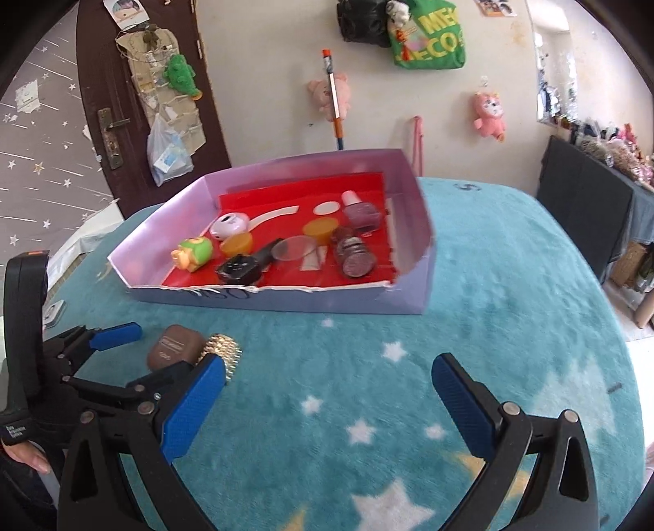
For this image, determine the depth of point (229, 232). 0.283 m
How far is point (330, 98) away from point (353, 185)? 0.887 m
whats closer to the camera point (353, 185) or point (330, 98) point (353, 185)
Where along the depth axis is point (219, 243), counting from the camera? 0.299 m
